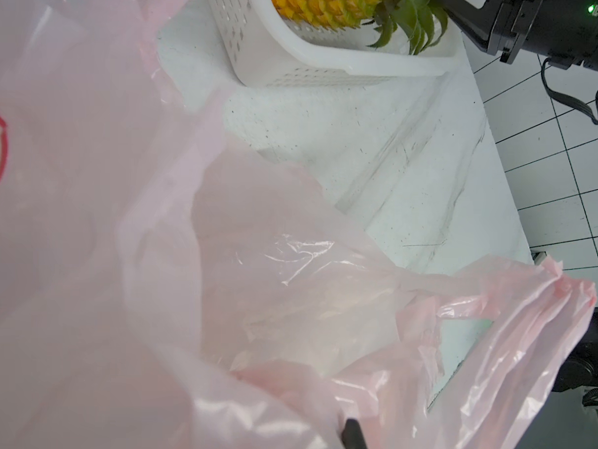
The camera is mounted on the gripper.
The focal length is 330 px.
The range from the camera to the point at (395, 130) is 0.435 m.
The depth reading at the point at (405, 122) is 0.452 m.
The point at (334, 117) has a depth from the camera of 0.371 m.
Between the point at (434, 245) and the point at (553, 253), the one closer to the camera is the point at (434, 245).
